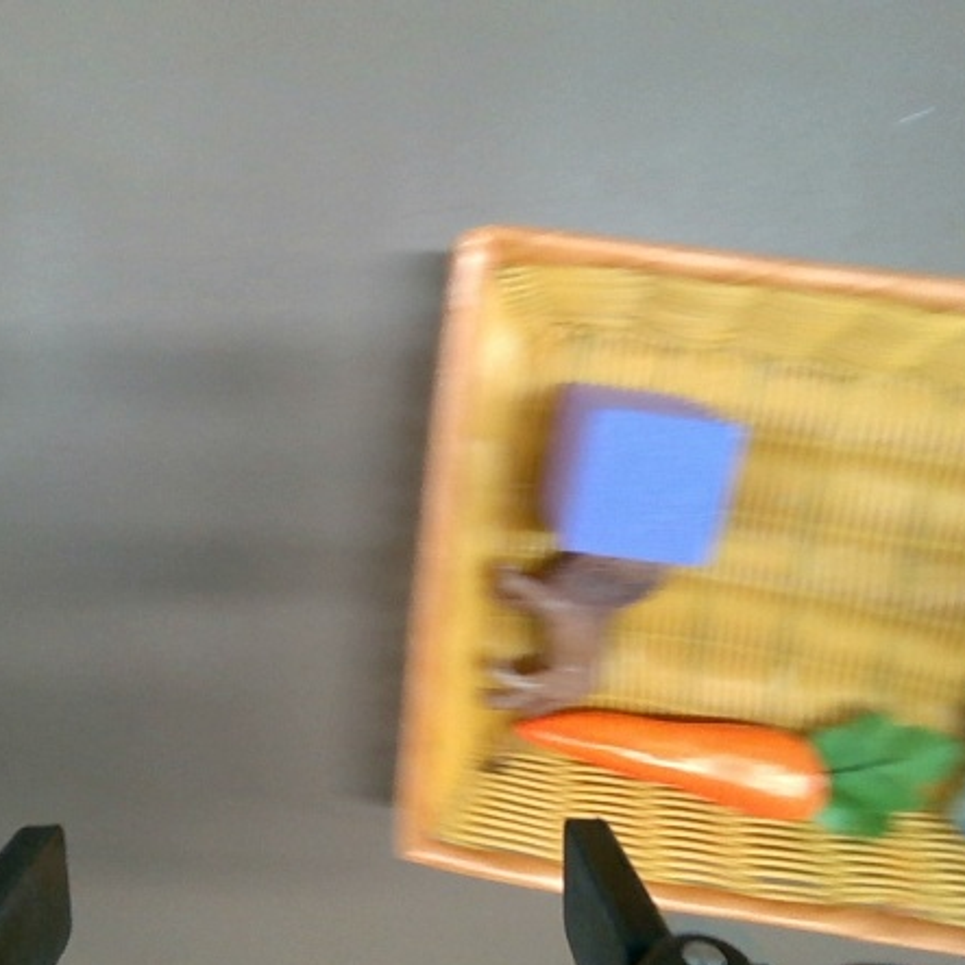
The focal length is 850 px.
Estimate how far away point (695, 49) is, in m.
0.36
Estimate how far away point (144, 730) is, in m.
0.46
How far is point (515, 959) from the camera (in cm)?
47.1
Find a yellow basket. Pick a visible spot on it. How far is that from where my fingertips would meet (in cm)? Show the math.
Where the fingertips would meet: at (319, 833), depth ~ 16.4 cm
Yellow basket: at (900, 401), depth ~ 38.6 cm
Forward = object depth - fingertip depth = 38.6 - 16.4 = 22.2 cm
Right of the fingertips ~ 25.3 cm
Down from the fingertips ~ -11.7 cm
Distance = sqrt(forward**2 + right**2 + down**2) = sqrt(22.2**2 + 25.3**2 + (-11.7)**2) = 35.6 cm
